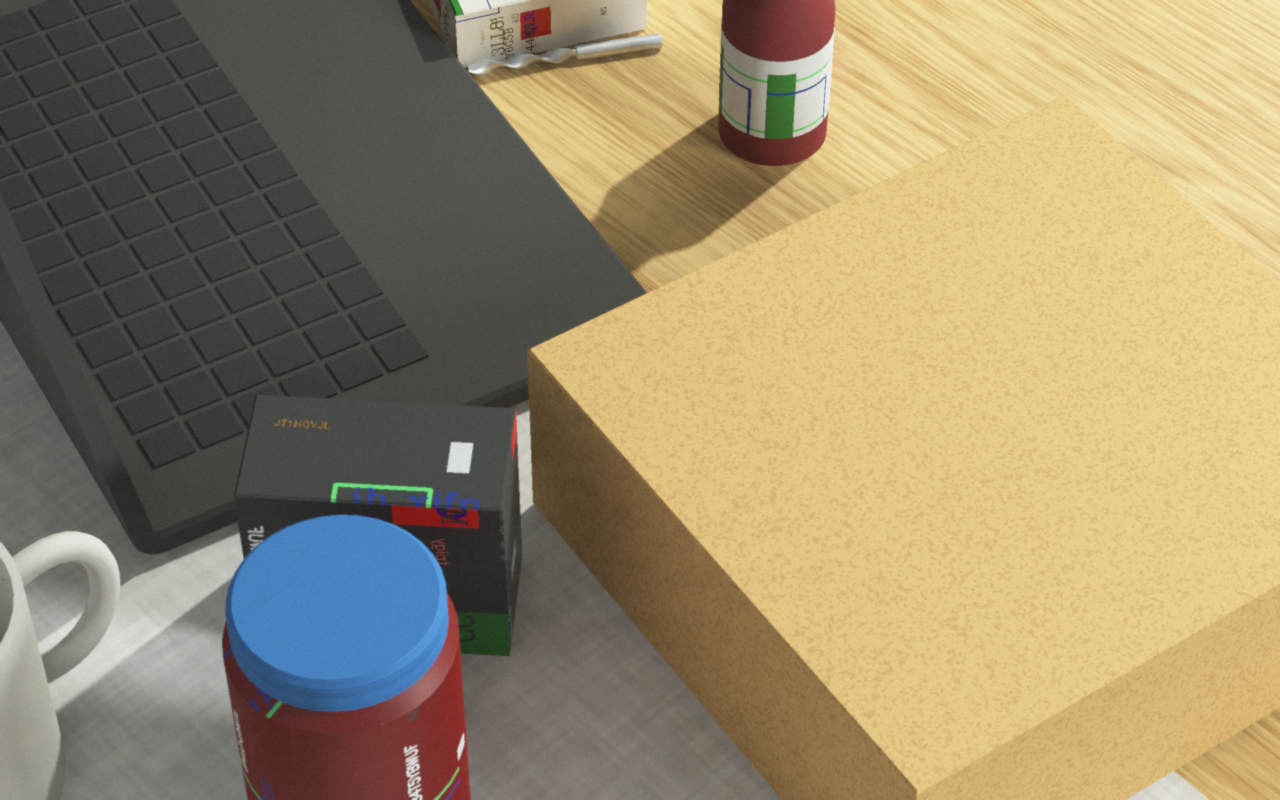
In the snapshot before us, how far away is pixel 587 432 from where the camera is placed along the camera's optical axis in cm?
94.6

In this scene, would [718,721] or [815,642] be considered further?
[718,721]

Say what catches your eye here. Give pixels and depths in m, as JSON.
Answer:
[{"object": "mug", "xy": [32, 671], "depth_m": 0.890}]

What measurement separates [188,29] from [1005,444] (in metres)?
0.43

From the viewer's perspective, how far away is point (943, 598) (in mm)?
890

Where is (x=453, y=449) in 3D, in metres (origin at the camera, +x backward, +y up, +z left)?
(-0.934, -0.016, 0.062)

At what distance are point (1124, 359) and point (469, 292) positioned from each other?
0.26 metres

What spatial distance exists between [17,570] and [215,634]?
0.367 feet

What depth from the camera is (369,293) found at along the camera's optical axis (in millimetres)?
1076

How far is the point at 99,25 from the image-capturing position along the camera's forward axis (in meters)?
1.18

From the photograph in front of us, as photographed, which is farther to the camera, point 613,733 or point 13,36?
point 13,36

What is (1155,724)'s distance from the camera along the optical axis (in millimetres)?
910

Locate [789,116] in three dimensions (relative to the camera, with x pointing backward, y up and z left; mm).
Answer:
(-1127, 113, -60)

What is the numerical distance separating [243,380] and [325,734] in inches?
9.70

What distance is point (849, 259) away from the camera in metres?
0.99

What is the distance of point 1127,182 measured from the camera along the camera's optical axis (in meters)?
1.02

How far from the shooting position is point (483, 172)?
44.21 inches
